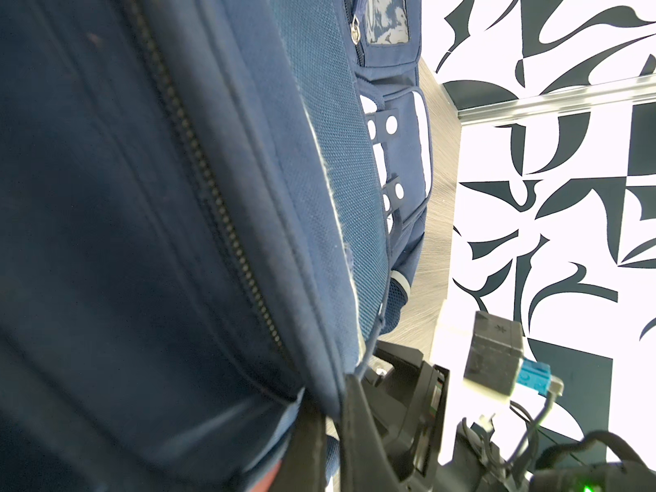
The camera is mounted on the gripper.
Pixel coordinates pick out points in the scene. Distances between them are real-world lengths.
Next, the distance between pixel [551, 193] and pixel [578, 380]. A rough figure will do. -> 36 cm.
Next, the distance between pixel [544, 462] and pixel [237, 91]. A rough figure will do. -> 24 cm.
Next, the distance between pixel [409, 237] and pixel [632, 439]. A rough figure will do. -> 60 cm.
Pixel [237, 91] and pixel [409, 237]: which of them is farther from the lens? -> Pixel [409, 237].
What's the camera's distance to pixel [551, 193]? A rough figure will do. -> 59 cm.
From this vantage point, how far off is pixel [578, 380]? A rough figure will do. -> 56 cm.
